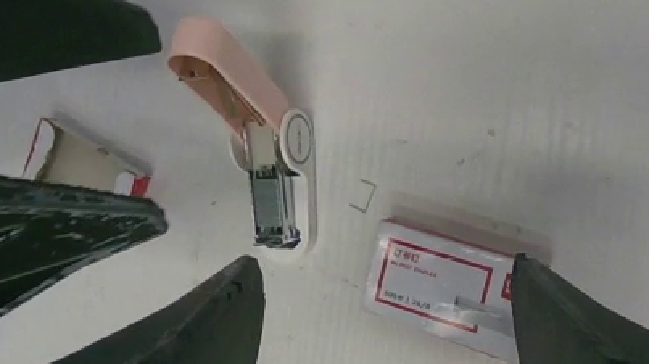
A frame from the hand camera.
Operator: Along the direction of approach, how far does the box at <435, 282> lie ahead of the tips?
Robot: 1.9 in.
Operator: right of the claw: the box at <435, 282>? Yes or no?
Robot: Yes.
